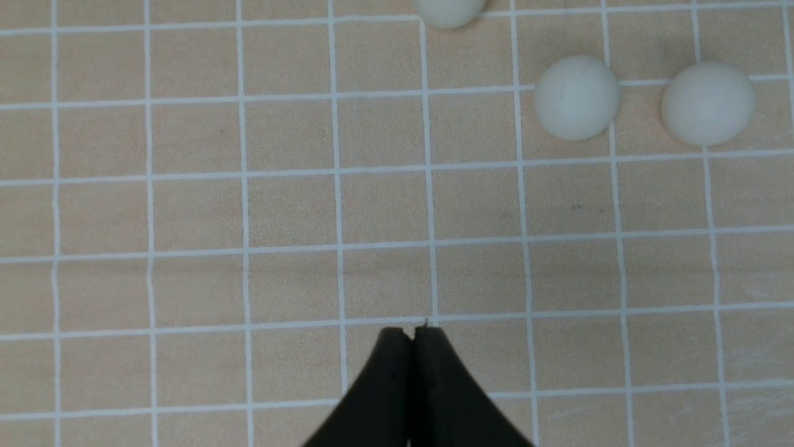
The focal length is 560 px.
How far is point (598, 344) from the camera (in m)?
0.285
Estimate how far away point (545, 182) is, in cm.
28.9
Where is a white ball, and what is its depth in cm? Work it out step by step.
Position in the image: (709, 94)
Edge pixels: (708, 62), (708, 145)
Size in pixels = 145 - 62 = 83 px
True size ≈ 3.8 cm
Depth = focal length * true size / size in pixels = 560 * 3.8 / 83 = 25.6 cm
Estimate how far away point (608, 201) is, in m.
0.289
